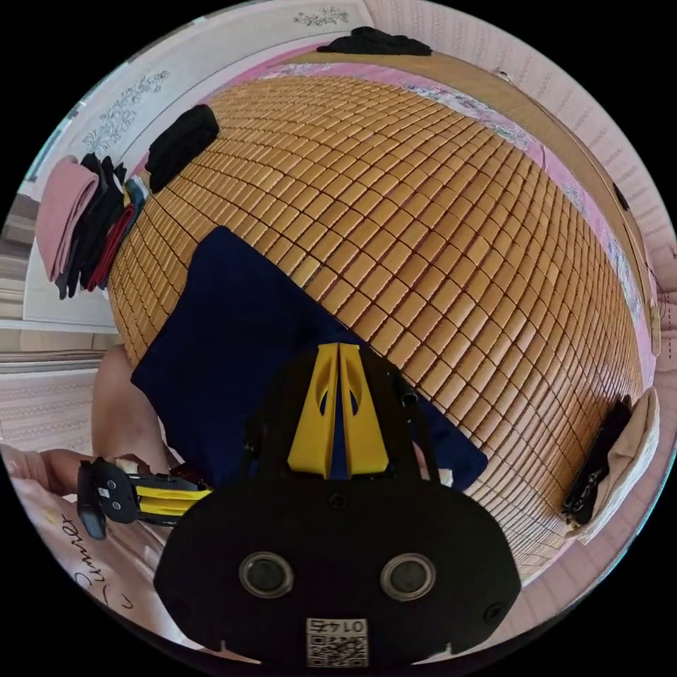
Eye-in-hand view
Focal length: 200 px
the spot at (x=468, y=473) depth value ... 0.186 meters
